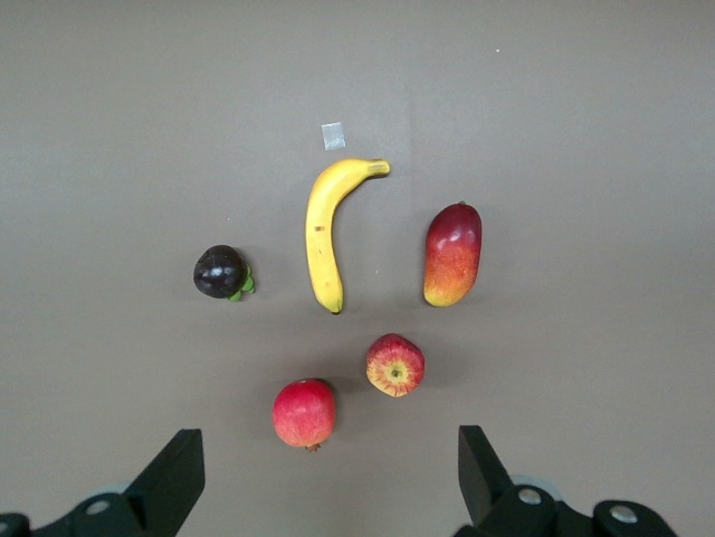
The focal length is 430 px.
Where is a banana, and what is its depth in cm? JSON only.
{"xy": [343, 176], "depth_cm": 49.1}
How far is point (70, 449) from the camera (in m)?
0.581
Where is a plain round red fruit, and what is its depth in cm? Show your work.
Position in the image: (304, 407)
Edges: (304, 379), (304, 446)
Apparent span = 446 - 379 = 67 px
Real span: about 7.7 cm
Distance = focal length * real span / apparent span = 430 * 7.7 / 67 = 49.4 cm
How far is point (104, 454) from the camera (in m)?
0.582
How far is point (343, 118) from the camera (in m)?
0.512
